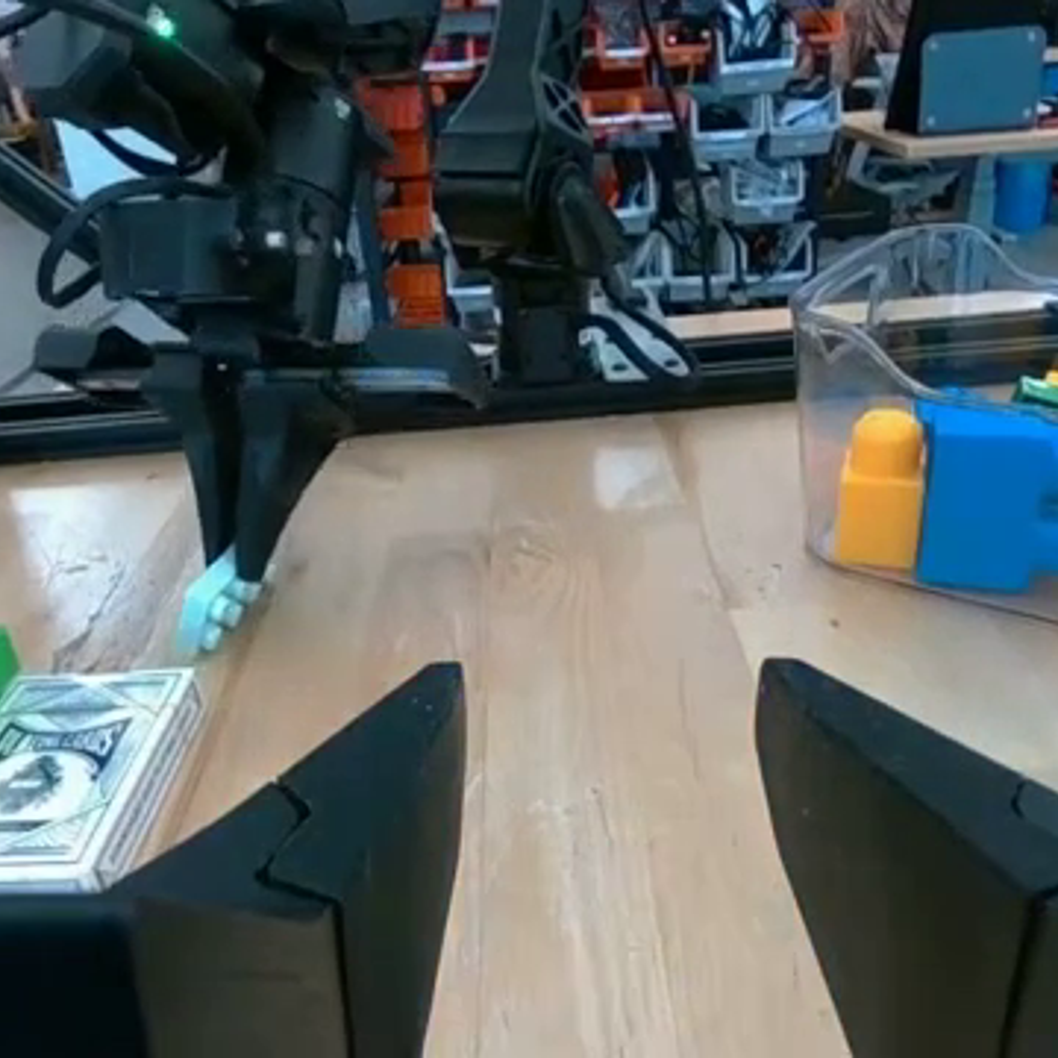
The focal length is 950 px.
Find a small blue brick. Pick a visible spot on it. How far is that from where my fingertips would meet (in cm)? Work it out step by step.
Where the fingertips would meet: pixel (609, 693), depth ≈ 10.9 cm
Small blue brick: pixel (1018, 468), depth ≈ 33.3 cm
Ahead = object depth − fingertip depth = 33.3 − 10.9 = 22.4 cm
Right of the fingertips ≈ 16.7 cm
Down from the fingertips ≈ -4.1 cm
Straight-line distance = √(ahead² + right² + down²) = √(22.4² + 16.7² + (-4.1)²) = 28.2 cm
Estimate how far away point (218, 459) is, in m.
0.363
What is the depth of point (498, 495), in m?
0.471
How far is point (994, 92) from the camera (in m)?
1.875
